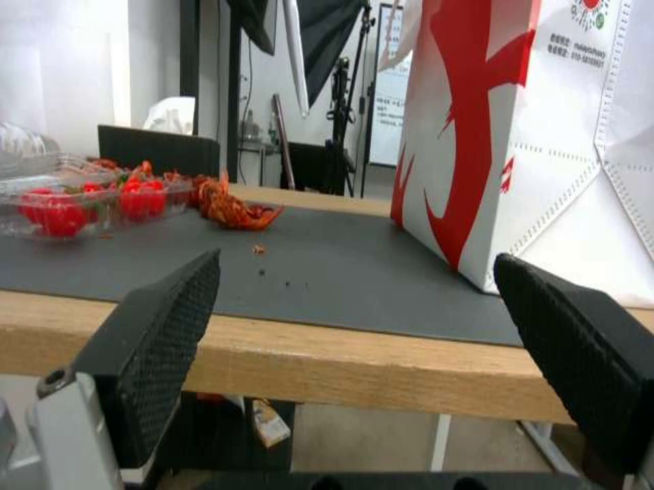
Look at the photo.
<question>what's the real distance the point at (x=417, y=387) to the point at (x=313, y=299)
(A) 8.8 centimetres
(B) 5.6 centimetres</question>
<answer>A</answer>
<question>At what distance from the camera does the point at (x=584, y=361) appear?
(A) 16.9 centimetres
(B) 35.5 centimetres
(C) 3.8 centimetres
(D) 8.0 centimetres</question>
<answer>D</answer>
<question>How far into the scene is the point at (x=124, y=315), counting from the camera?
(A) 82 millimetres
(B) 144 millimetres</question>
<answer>A</answer>
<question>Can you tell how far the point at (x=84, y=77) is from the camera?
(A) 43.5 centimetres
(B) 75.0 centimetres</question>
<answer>B</answer>
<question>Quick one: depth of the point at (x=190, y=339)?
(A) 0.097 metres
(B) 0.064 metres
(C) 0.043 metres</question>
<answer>A</answer>
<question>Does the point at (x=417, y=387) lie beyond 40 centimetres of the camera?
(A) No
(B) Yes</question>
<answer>A</answer>
